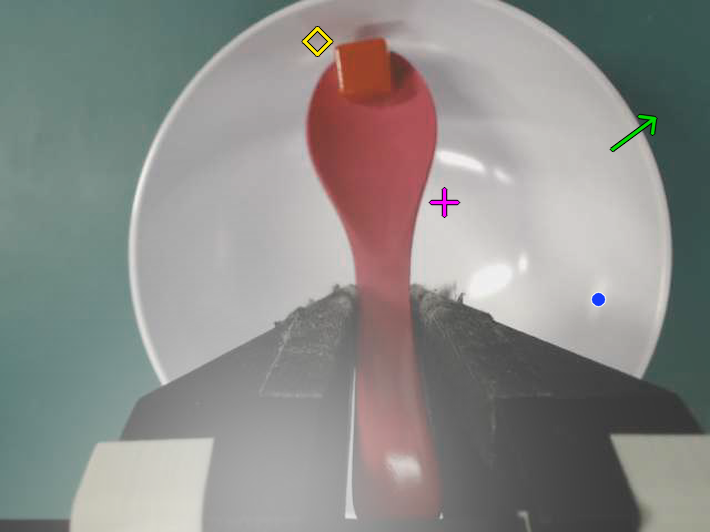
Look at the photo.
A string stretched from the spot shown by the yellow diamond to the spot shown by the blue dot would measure 115 millimetres.
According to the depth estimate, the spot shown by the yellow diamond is 218 millimetres from the camera.
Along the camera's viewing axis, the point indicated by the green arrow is 255 millimetres out.
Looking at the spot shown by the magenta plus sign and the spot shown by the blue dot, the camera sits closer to the spot shown by the blue dot.
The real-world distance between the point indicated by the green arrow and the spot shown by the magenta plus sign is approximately 80 millimetres.
